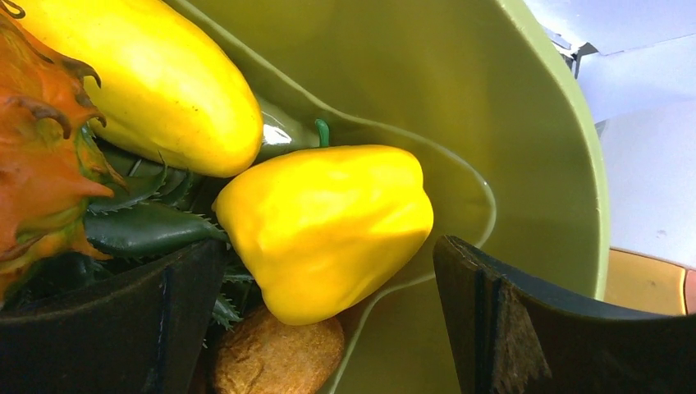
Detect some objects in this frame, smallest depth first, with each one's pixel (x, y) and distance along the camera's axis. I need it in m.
orange spiky fruit: [51, 169], 0.077 m
yellow oblong fruit: [167, 89], 0.125 m
yellow bell pepper: [319, 231], 0.131 m
green spiky plant: [161, 210], 0.131 m
green plastic bowl: [504, 137], 0.132 m
brown potato: [263, 355], 0.167 m

